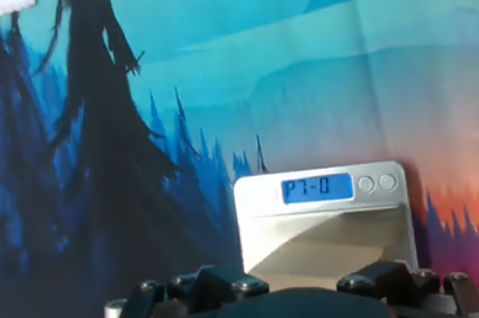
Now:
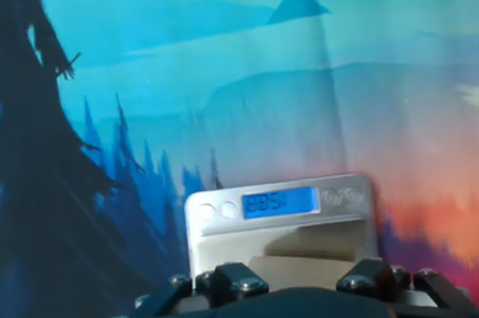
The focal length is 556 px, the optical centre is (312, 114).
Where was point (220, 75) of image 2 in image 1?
[262, 65]
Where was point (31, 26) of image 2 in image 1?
[105, 30]
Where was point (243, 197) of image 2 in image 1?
[283, 183]
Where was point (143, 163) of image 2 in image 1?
[200, 149]
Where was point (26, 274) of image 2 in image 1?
[111, 246]
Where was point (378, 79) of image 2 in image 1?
[416, 62]
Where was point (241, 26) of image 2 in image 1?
[280, 17]
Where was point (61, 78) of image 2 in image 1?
[130, 74]
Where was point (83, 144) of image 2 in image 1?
[150, 133]
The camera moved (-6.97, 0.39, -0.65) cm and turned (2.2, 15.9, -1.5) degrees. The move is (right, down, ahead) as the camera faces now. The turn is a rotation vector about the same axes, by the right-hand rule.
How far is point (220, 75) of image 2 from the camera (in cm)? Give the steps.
In image 1: (262, 65)
Lens distortion: small
Corrected for the turn = (262, 65) rotated by (-2.2, -15.9, 1.5) degrees = (100, 81)
Parallax in x = 100 - 220 = -120 px
Pixels from centre = 100 - 312 = -212 px
Depth = (focal length * move right - pixels from centre * move ahead) / parallax = (556 * (-6.97) - (-212) * (-0.65)) / (-120) = (-3875.32 - 137.8) / (-120) = -4013.12 / (-120) = 33.4 cm
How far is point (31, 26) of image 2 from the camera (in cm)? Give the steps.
In image 1: (105, 30)
Lens distortion: small
Corrected for the turn = (105, 30) rotated by (-2.2, -15.9, 1.5) degrees = (-92, 32)
Parallax in x = -92 - 31 = -123 px
Pixels from centre = -92 - 312 = -404 px
Depth = (focal length * move right - pixels from centre * move ahead) / parallax = (556 * (-6.97) - (-404) * (-0.65)) / (-123) = (-3875.32 - 262.6) / (-123) = -4137.92 / (-123) = 33.6 cm
